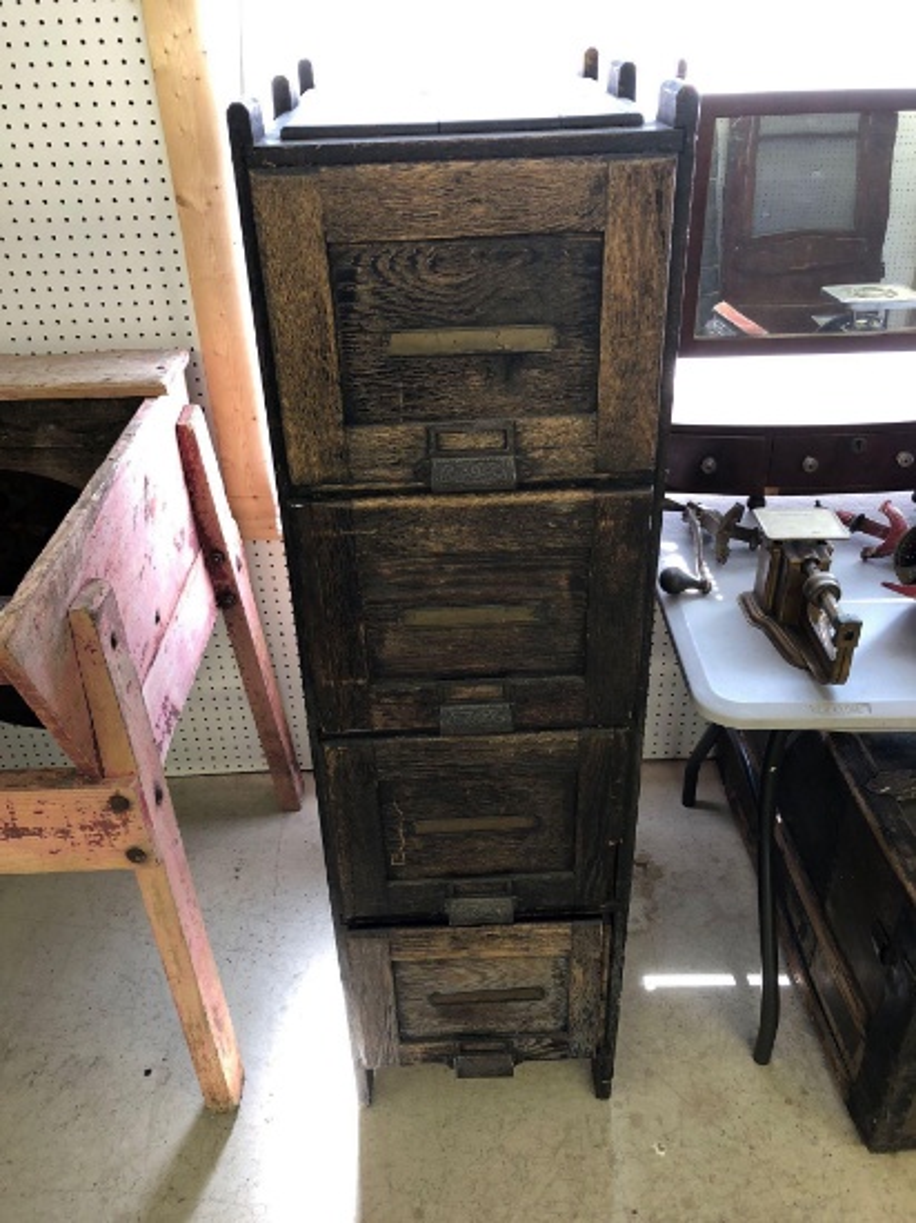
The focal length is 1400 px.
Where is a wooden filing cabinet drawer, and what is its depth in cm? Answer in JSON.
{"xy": [465, 319], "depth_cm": 135.8}
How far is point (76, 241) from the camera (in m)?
2.015
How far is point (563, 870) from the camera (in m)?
1.742
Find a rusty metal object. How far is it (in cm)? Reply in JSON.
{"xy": [803, 597], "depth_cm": 168.4}
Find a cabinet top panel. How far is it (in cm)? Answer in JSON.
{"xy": [452, 121], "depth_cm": 131.2}
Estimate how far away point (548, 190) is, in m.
1.299
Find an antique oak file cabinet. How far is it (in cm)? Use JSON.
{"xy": [470, 539], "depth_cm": 147.6}
